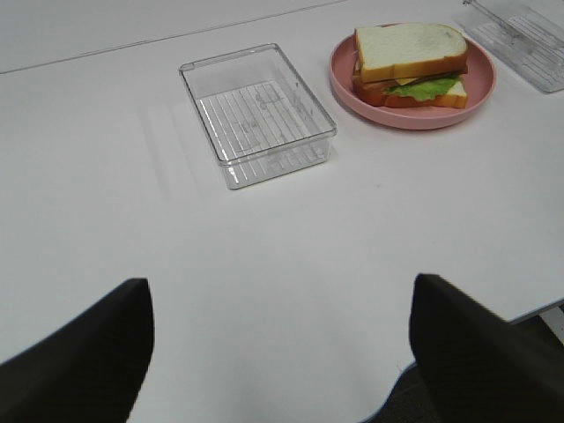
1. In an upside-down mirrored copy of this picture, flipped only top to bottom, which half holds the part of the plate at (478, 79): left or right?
Right.
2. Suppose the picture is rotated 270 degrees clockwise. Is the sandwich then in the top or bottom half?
Top.
